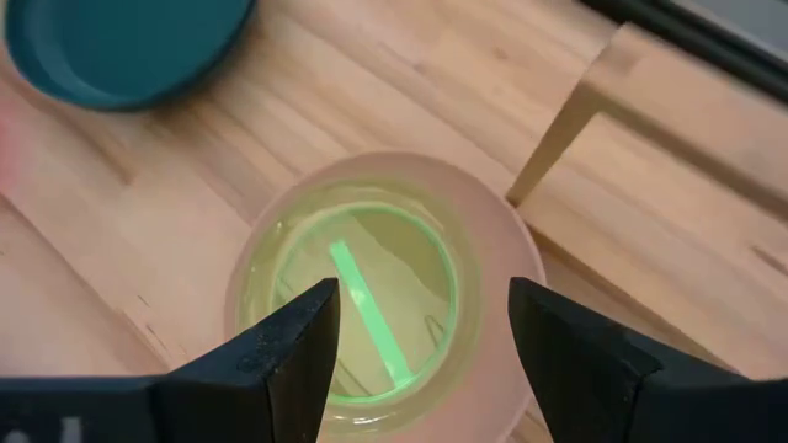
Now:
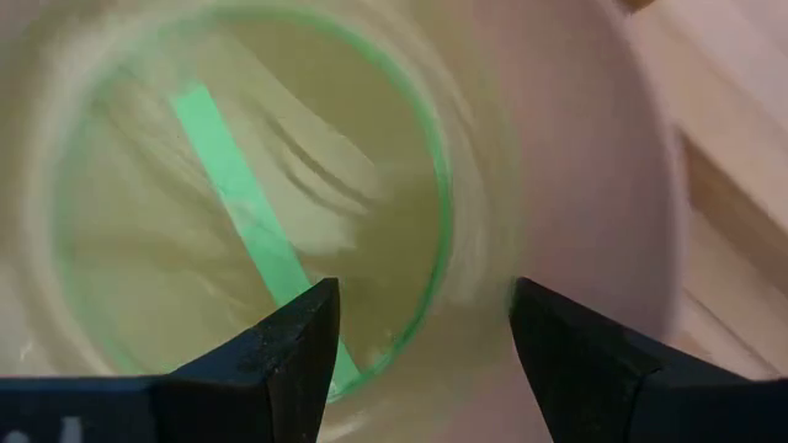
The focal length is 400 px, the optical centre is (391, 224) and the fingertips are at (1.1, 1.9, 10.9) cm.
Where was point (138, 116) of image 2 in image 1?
[315, 257]
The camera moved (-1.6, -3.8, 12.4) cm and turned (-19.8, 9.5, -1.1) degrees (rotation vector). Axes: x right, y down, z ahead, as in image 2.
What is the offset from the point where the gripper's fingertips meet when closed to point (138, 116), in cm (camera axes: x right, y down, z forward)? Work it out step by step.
In image 1: (315, 257)
Lens distortion: small
Without the rotation = (315, 257) rotated by (19.8, -9.5, 1.1) degrees = (240, 112)
Parallax in x = 240 - 138 = 102 px
Pixels from centre = 240 - 391 = -151 px
Depth = (focal length × move right - pixels from centre × move ahead) / parallax = (400 × (-1.6) - (-151) × 12.4) / 102 = (-640 - (-1872.4)) / 102 = 1232.4 / 102 = 12.1 cm
Right of the camera = (x - centre x) × depth / focal length = (138 - 391) × 12.1 / 400 = -7.7 cm
Down from the camera = (y - centre y) × depth / focal length = (116 - 224) × 12.1 / 400 = -3.3 cm
From the fingertips = (right, down, depth) - fingertips = (-7.7, -3.3, 12.1) - (1.1, 1.9, 10.9) = (-8.8, -5.2, 1.2) cm
Is that point where the fingertips would close? no
